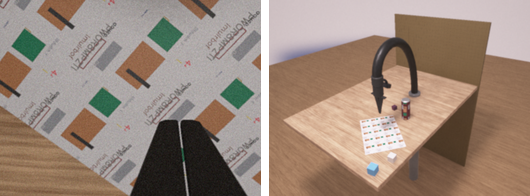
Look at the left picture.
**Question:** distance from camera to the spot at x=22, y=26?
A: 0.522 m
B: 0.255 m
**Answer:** B: 0.255 m

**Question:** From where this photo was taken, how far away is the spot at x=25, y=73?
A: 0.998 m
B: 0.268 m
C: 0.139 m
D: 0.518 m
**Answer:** B: 0.268 m

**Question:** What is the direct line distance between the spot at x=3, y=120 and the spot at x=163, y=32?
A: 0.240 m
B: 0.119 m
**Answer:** B: 0.119 m

